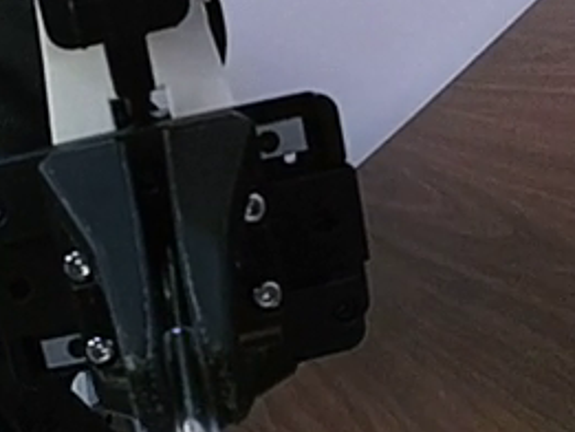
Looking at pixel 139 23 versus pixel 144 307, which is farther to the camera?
pixel 139 23

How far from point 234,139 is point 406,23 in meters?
0.61

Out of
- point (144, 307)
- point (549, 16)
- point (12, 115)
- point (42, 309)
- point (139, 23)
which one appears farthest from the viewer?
point (549, 16)

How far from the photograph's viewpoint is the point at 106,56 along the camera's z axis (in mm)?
175

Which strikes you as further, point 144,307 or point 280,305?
point 280,305

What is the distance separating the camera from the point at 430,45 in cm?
74.2

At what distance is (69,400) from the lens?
0.48m

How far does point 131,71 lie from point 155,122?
0.62 inches

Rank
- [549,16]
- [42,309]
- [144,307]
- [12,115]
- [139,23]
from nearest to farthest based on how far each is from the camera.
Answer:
[144,307] < [139,23] < [42,309] < [12,115] < [549,16]

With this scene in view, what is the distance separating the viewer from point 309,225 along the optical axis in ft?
0.63

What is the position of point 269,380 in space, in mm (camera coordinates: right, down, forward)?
(-4, 39, 175)

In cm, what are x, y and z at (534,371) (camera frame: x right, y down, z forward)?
(12.4, 7.8, 35.8)

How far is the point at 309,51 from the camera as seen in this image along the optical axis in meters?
0.70

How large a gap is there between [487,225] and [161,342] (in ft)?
1.29

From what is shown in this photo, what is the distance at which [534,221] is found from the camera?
45.3cm

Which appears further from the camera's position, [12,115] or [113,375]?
[12,115]

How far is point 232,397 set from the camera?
112mm

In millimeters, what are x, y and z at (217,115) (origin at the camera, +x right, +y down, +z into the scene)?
(-16, -23, 174)

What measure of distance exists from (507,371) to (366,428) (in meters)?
0.09

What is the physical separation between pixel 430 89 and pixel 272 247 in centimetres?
60.8

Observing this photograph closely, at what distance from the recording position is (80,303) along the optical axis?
0.549ft

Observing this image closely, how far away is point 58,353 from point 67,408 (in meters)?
0.32

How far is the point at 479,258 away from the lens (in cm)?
46.2
